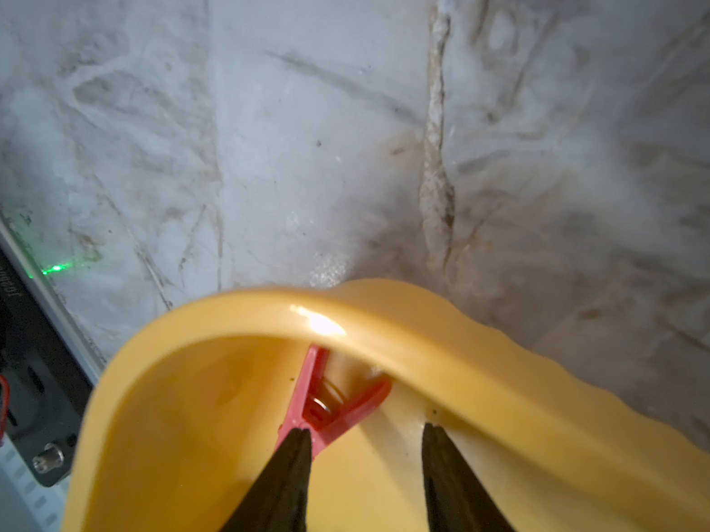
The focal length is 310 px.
Which way, and how far, should the hand shift sideways to be centered on the red clothespin? 2.1 cm left
Report the distance the red clothespin lies ahead of the fingertips along the gripper's heading. 1.2 cm
